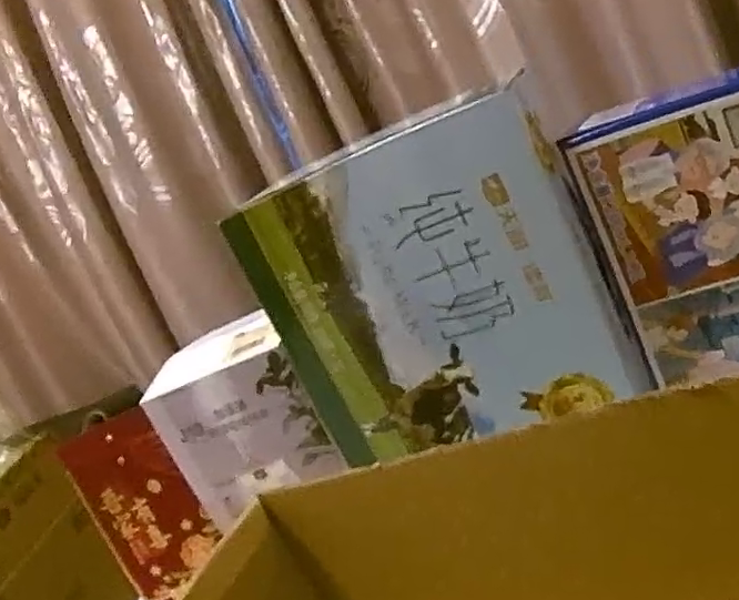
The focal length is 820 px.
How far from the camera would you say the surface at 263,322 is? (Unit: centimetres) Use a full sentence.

From where the picture was taken, the surface at 263,322 is about 60.8 centimetres away.

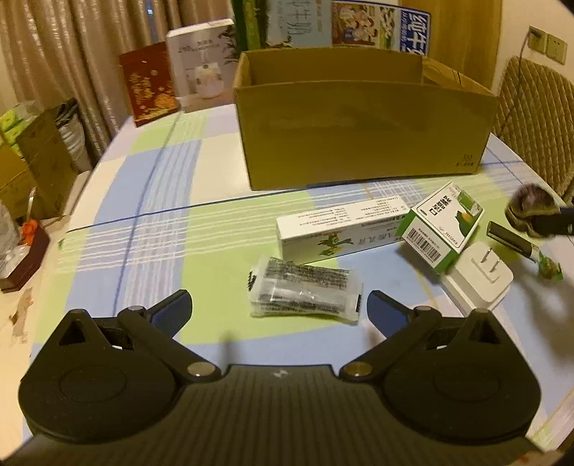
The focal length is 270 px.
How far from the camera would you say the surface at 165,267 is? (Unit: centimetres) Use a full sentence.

From where the picture was taken, the surface at 165,267 is about 25.0 centimetres away.

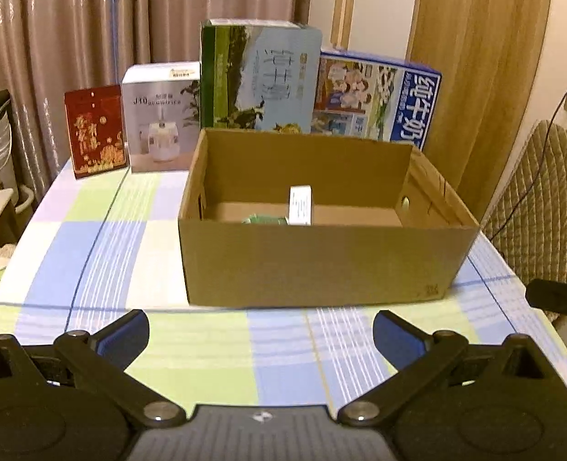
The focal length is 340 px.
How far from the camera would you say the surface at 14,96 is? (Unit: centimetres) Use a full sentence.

From where the picture was taken, the surface at 14,96 is about 108.3 centimetres away.

